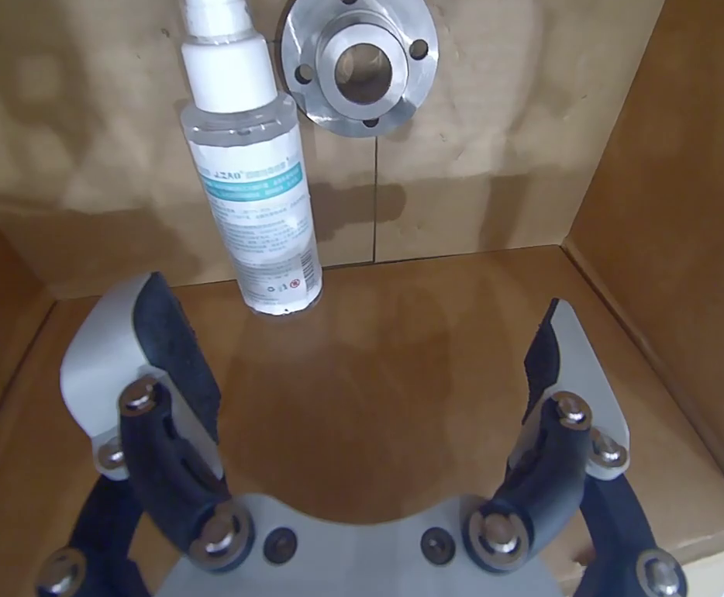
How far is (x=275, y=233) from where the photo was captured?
0.14 meters

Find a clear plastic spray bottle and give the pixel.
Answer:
(245, 160)

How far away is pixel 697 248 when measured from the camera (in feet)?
0.44

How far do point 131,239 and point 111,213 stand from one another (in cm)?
1.5

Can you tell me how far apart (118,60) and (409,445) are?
0.574 feet

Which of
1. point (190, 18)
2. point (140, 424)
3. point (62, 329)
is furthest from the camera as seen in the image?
point (62, 329)

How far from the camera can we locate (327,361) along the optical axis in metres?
0.17

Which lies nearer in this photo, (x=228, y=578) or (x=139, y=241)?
(x=228, y=578)

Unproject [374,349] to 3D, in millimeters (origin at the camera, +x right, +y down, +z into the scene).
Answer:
(6, 23, 169)

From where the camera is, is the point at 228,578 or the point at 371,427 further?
the point at 371,427

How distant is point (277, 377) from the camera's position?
0.16 metres

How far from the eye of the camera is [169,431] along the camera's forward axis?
81 millimetres

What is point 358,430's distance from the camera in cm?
14.5

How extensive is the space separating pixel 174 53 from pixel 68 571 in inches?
5.88

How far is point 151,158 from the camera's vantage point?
15.0 centimetres

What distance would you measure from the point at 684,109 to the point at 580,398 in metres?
0.13

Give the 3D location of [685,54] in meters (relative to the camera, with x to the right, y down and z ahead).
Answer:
(0.120, -0.090, 0.124)

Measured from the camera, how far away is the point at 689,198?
0.440 feet
